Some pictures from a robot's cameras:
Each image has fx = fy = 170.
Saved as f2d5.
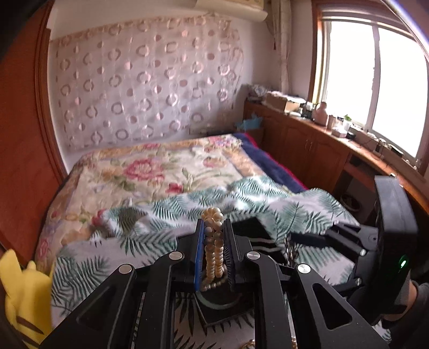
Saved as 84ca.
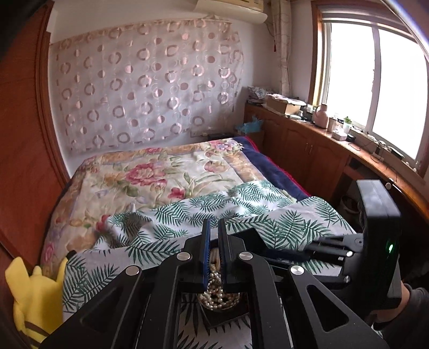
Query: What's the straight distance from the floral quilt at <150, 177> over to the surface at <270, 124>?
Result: 1.416 meters
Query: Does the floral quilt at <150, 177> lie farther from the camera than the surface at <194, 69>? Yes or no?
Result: No
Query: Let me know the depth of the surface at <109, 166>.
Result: 1.012 meters
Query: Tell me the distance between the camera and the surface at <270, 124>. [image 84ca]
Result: 1.713 meters
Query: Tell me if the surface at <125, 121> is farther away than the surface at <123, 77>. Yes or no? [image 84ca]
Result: Yes
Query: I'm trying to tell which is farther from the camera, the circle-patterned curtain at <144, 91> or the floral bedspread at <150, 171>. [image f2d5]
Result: The circle-patterned curtain
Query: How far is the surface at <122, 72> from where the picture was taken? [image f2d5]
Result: 1.270 meters
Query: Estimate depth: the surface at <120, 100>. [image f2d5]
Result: 1.451 meters
